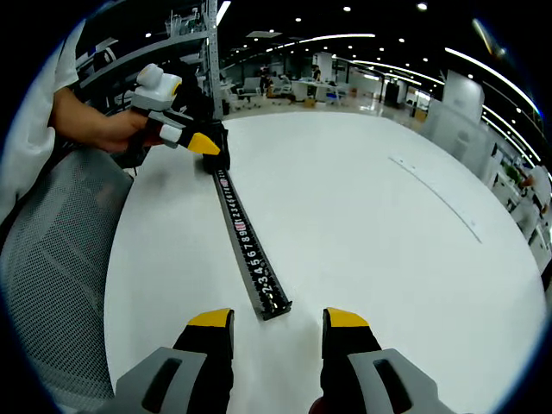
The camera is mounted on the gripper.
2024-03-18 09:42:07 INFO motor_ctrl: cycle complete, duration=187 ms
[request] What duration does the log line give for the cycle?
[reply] 187 ms
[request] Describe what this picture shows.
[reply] A wide-angle view shows a black measuring tape stretched out on a white table, with yellow-tipped gripper fingers in front, a person's hand holding another gripper at the left, and an office behind.
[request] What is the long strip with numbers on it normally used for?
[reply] It is normally used for measuring lengths.
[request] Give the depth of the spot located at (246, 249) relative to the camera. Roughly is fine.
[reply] 0.2 m.
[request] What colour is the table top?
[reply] The table top is white.
